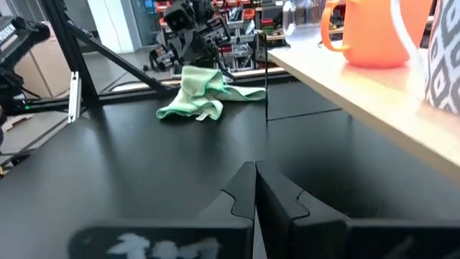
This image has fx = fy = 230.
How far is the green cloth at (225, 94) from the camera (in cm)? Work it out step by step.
Physical size: about 22.4 cm
Endpoints: (178, 92), (265, 97)
Apparent size = sqrt((265 - 178)^2 + (97 - 92)^2) = 87 px
Distance = focal length * physical size / apparent size = 230 * 22.4 / 87 = 59.2 cm
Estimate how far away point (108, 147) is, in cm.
46.9
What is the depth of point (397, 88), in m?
0.21
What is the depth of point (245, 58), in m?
2.32
